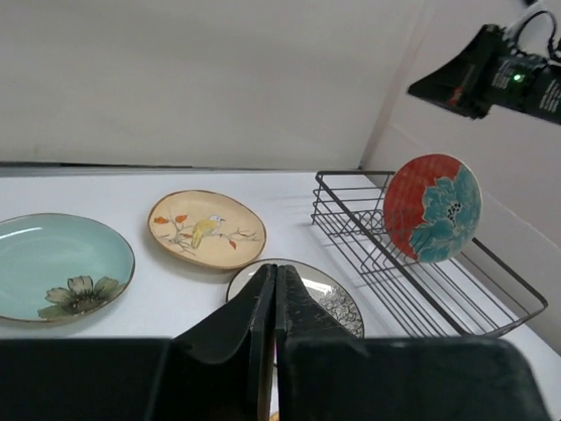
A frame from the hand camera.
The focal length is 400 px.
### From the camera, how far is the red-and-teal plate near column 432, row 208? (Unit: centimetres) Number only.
77

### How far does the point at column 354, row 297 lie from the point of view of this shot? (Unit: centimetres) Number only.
67

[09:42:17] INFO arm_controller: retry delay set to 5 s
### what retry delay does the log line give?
the retry delay is set to 5 s.

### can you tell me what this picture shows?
a robot gripper's view of a white table with a few decorated plates on it and a black wire rack holding another plate, with part of another robot arm at the upper right.

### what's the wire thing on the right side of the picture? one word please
rack

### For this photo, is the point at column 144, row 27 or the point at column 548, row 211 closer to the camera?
point at column 144, row 27

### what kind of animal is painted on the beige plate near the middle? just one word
bird

